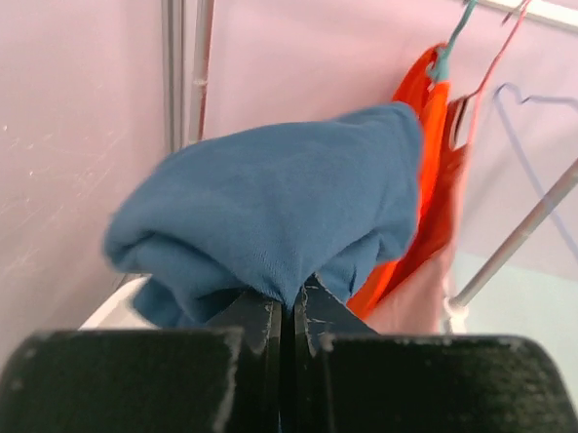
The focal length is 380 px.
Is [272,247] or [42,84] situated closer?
[272,247]

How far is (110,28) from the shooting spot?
47.4 cm

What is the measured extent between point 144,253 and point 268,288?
0.044 m

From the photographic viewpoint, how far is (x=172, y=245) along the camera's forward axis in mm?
114

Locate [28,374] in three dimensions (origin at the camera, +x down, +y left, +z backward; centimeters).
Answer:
(1.4, 2.3, -3.3)

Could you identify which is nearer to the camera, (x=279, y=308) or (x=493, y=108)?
(x=279, y=308)

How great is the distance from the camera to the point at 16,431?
3.1 centimetres

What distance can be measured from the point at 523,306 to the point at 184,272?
0.929 metres

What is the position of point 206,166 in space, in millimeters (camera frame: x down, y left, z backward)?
(-17, 29, -133)

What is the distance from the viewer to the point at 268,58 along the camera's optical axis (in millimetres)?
673

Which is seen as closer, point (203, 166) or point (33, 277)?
point (203, 166)

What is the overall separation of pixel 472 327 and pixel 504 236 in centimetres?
24.3

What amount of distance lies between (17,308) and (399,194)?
48.7 cm

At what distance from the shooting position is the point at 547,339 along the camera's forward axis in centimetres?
78.0

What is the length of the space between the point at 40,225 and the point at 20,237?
2.9 centimetres

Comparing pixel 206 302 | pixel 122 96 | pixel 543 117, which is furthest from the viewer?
pixel 543 117

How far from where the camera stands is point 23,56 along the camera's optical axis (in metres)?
0.352

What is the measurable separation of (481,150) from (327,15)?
1.275 feet

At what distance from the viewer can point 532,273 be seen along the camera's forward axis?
92.0 centimetres

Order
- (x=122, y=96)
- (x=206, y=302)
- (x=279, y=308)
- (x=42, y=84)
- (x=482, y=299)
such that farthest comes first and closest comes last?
1. (x=482, y=299)
2. (x=122, y=96)
3. (x=42, y=84)
4. (x=206, y=302)
5. (x=279, y=308)

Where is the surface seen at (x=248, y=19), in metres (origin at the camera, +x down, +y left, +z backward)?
(-0.330, 0.069, -0.635)

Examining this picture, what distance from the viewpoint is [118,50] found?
0.505m

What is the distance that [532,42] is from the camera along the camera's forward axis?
58.7cm
